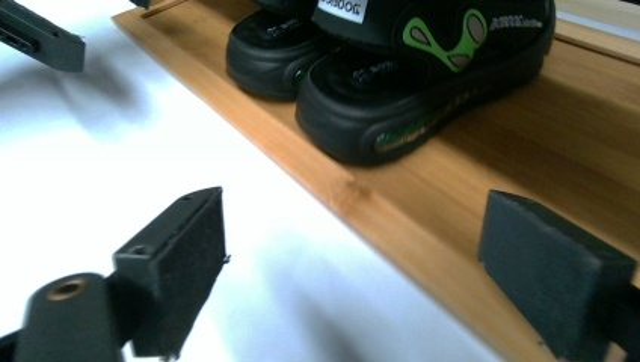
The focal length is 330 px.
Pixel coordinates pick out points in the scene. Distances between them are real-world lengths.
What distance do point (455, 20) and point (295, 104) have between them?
4.08 inches

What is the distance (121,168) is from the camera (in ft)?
0.67

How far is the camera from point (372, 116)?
0.531ft

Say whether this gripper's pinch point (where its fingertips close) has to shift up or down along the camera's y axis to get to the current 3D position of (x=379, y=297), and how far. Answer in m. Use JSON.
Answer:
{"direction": "down", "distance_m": 0.044}

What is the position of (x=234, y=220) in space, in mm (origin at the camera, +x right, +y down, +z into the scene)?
(-44, 21, 171)

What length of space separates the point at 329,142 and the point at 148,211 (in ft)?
0.35

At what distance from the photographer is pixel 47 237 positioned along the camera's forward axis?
0.18m

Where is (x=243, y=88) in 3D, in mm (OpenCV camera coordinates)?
(-51, -62, 220)

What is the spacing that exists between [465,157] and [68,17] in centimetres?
42.0

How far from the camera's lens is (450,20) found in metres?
0.15

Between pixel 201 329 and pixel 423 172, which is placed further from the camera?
pixel 423 172

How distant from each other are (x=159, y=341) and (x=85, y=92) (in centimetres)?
26.7

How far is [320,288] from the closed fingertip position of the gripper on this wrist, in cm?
5.3

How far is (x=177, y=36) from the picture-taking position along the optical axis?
28.5cm

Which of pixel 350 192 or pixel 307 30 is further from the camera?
pixel 307 30

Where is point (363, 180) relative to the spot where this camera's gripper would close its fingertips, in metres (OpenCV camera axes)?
(0.014, -0.007, 0.059)

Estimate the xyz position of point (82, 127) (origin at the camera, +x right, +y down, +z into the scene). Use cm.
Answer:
(-16.9, -3.8, 23.3)

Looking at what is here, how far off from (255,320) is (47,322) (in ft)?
0.32

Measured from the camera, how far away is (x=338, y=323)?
13.6cm

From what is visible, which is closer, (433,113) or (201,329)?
(201,329)

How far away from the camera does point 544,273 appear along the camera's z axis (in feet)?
0.24

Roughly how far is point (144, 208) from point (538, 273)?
183 mm

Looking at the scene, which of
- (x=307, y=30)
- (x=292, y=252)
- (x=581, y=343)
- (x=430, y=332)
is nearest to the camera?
(x=581, y=343)

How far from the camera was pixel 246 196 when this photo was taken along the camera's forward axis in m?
0.18

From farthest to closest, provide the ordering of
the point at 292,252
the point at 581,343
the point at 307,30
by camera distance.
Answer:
the point at 307,30 → the point at 292,252 → the point at 581,343

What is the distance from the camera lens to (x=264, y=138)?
19.5 centimetres

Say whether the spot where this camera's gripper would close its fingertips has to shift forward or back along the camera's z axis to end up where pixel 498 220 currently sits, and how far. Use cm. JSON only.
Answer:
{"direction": "back", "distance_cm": 2.4}
